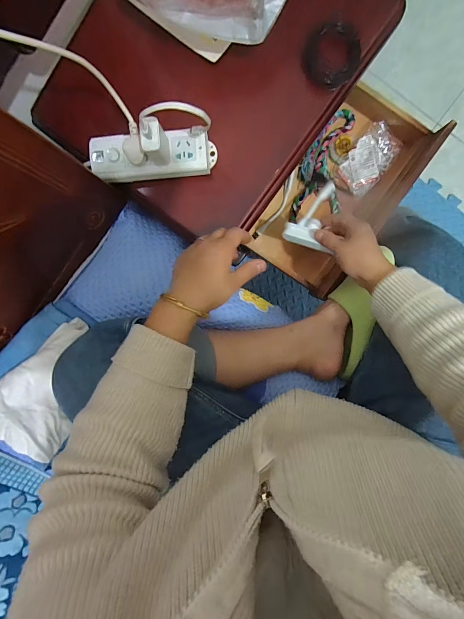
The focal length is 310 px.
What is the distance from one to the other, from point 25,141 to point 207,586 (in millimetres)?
405

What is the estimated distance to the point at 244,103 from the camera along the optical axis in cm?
47.4

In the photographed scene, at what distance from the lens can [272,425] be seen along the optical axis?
0.363 m

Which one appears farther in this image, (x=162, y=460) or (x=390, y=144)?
(x=390, y=144)

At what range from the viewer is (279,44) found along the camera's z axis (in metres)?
0.433

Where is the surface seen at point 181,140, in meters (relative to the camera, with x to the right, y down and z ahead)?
(-0.071, -0.236, 0.430)

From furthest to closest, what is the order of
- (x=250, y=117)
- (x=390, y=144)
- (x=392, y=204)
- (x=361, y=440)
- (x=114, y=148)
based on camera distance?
(x=390, y=144)
(x=392, y=204)
(x=250, y=117)
(x=114, y=148)
(x=361, y=440)

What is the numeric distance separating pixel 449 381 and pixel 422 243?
0.273 m

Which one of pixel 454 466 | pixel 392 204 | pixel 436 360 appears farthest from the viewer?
pixel 392 204

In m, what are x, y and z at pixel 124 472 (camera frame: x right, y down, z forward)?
(-0.102, 0.154, 0.291)

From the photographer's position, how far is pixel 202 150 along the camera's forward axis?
0.433 m

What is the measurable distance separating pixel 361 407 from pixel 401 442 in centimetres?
18.0

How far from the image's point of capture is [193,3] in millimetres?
381

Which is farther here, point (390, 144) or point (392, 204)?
point (390, 144)

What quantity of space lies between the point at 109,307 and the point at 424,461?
428mm

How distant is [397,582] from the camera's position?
0.127 metres

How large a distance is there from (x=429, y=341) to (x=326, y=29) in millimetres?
417

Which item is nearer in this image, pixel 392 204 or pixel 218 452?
pixel 218 452

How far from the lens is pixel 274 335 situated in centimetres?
50.2

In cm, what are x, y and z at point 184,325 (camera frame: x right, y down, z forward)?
(-5.1, 1.7, 33.1)

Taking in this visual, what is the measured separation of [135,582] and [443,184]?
108.8cm

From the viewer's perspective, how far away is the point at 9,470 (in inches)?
19.69

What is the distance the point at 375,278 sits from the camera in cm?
40.6
